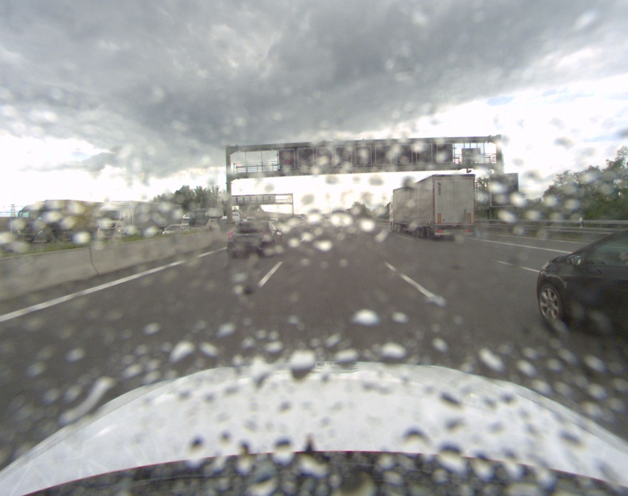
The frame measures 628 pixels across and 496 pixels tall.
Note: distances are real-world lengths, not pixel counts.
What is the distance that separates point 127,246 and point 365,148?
87.5 feet

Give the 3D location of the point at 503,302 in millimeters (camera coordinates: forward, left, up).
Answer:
(6804, -3284, -919)

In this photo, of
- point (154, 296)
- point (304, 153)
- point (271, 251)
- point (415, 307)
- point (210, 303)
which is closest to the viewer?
point (415, 307)

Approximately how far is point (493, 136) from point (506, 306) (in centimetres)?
3353

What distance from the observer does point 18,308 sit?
7.08 meters

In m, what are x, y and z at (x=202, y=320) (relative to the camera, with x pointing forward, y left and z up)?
(6.11, 1.71, -1.07)

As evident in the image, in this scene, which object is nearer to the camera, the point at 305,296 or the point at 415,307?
the point at 415,307

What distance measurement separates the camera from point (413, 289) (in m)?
8.27

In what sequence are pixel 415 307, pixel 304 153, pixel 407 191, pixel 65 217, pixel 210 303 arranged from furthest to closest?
pixel 65 217
pixel 304 153
pixel 407 191
pixel 210 303
pixel 415 307

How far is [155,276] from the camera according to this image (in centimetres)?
1081

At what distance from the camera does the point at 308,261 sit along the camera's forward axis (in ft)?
45.2

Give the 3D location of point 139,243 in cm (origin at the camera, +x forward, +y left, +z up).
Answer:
(1379, 608, 19)

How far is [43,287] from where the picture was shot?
889 centimetres

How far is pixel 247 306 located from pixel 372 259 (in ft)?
26.1

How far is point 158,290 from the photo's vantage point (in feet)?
28.6

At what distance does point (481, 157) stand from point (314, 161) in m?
15.6

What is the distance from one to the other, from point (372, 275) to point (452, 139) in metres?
29.5

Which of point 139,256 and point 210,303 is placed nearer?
point 210,303

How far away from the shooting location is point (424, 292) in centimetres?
785

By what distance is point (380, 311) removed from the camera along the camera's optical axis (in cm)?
639

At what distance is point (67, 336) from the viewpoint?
211 inches

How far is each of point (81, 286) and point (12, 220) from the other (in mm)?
56643
